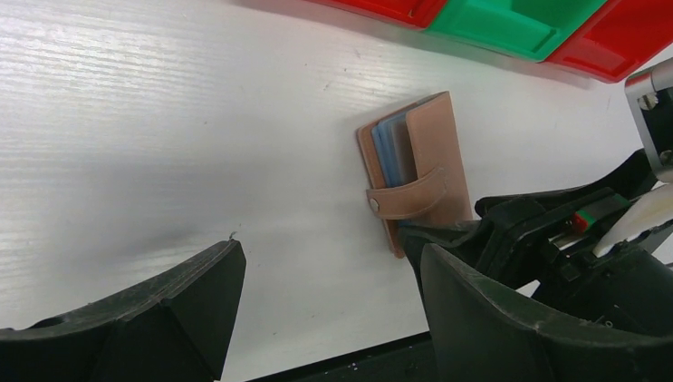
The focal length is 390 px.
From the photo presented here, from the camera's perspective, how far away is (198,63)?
8.53 inches

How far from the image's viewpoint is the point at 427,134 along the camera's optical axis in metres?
0.250

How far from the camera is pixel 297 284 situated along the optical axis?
0.266 m

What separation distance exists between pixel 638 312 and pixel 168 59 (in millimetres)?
245

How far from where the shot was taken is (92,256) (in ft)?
0.671

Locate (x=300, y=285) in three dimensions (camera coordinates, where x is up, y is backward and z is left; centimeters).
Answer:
(-6.5, -26.8, 2.5)

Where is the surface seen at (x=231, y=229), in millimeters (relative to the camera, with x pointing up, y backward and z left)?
(-23, -239, 64)

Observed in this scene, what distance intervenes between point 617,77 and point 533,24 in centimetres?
14.8

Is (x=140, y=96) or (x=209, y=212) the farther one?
(x=209, y=212)

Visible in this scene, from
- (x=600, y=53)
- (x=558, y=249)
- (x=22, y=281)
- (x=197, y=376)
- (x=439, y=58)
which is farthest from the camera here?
(x=600, y=53)

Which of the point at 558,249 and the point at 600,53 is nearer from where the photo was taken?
the point at 558,249

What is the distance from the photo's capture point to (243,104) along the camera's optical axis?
232mm

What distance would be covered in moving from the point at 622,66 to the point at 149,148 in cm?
39.7

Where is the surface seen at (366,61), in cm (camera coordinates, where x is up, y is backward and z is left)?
(8.7, -26.7, -2.0)

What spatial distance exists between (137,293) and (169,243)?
0.455ft

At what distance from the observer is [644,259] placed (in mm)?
161

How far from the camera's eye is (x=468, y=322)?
0.090 meters

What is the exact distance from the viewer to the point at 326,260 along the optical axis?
275 mm

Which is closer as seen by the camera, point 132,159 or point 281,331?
point 132,159

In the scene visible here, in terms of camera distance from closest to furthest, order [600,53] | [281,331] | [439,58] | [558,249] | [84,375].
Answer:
[84,375] < [558,249] < [281,331] < [439,58] < [600,53]

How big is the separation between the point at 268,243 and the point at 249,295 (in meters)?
0.035

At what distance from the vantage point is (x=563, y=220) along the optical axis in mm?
158
